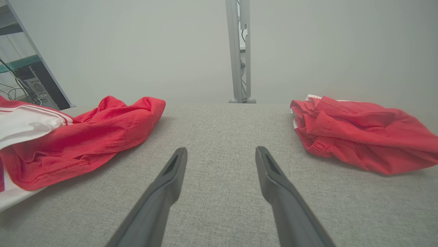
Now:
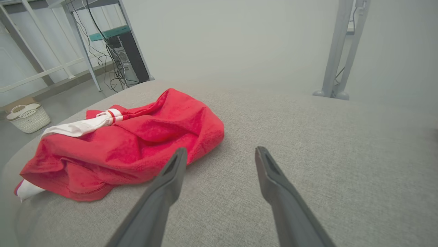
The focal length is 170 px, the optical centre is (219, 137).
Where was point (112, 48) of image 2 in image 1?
[22, 80]
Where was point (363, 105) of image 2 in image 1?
[246, 105]
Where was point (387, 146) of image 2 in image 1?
[252, 132]
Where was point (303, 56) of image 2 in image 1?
[213, 72]
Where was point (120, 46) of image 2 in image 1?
[34, 76]
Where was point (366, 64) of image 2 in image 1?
[260, 73]
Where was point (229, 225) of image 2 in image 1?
[117, 221]
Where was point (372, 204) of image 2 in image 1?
[230, 174]
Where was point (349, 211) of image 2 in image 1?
[214, 183]
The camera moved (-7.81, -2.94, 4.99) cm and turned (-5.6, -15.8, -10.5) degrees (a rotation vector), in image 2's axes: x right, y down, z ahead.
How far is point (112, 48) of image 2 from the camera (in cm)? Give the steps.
Match in image 1: (22, 80)
Lens distortion: too large to triangulate
Estimated depth ≈ 156.6 cm
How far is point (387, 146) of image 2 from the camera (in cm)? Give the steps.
Match in image 1: (252, 132)
Lens distortion: too large to triangulate
Estimated depth ≈ 20.3 cm
